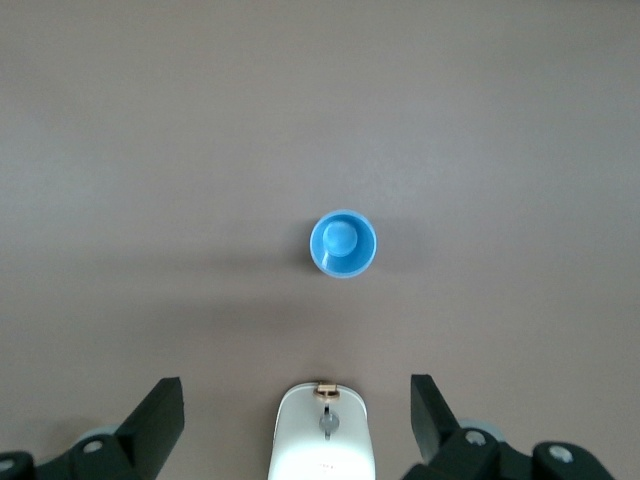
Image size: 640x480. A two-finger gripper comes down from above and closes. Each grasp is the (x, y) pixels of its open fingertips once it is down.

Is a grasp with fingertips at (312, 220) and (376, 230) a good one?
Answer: Yes

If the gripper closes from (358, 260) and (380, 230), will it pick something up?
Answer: No

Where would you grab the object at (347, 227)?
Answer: [[333, 246], [380, 232]]

